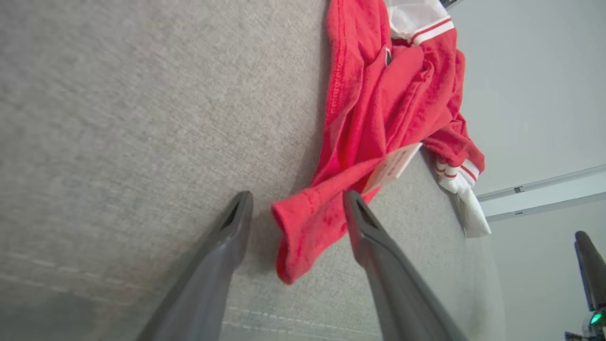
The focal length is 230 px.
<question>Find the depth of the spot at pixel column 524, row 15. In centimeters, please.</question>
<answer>58.5 cm</answer>
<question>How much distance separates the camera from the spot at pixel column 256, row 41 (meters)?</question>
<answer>0.117 m</answer>
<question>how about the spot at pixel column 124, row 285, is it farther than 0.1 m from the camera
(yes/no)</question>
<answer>no</answer>
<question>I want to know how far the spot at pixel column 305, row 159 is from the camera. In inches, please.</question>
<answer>5.0 in</answer>
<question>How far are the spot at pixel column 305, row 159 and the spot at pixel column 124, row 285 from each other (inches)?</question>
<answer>3.6 in</answer>
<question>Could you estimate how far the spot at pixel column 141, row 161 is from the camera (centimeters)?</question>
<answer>7.6 cm</answer>
